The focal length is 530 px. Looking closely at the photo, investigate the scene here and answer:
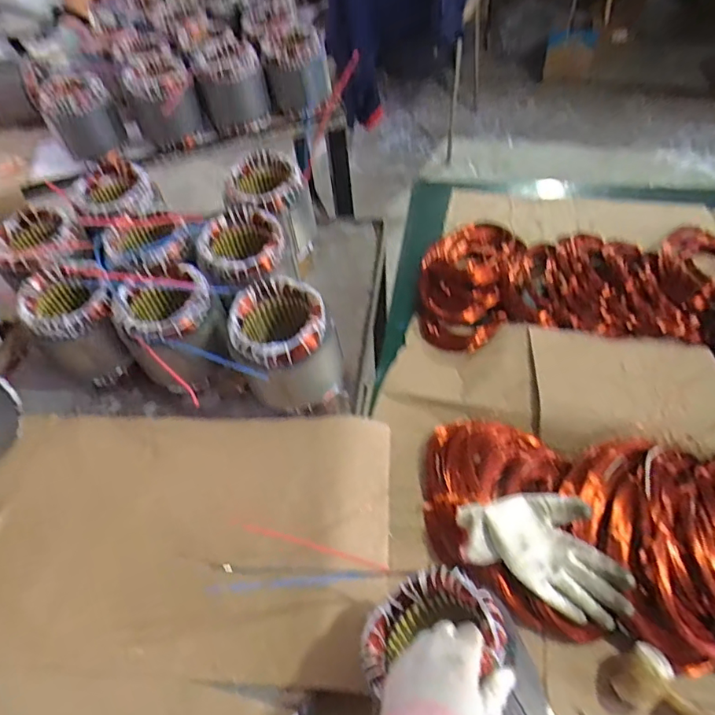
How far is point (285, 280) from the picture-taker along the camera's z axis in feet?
2.571

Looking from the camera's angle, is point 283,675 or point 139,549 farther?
point 139,549

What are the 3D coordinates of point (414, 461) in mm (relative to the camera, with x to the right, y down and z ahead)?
(87, 160, 807)

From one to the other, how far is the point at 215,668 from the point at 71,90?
1267mm

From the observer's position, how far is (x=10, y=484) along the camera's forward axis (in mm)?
794

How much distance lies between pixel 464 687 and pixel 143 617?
431 millimetres

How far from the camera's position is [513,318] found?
0.996 m

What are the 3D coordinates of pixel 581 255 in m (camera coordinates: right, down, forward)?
(0.428, -0.195, 1.005)

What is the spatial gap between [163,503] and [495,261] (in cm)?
76.0

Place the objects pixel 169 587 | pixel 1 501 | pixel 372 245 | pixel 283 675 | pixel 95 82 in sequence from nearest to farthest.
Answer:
pixel 283 675 < pixel 169 587 < pixel 1 501 < pixel 372 245 < pixel 95 82

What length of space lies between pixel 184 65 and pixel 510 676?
4.763ft

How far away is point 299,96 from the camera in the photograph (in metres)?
1.391

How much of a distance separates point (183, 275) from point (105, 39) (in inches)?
41.40

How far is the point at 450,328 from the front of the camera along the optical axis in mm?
968

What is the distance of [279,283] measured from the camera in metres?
0.787

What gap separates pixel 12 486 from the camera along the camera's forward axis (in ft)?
2.596

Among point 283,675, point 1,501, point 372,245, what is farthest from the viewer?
point 372,245

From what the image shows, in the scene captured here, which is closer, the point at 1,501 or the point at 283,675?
the point at 283,675

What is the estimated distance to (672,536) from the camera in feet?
2.244

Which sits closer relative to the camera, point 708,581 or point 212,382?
point 708,581

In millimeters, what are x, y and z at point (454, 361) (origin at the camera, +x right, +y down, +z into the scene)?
(175, 7, 953)

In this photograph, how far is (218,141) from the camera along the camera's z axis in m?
1.370

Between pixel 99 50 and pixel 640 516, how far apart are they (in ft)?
5.477
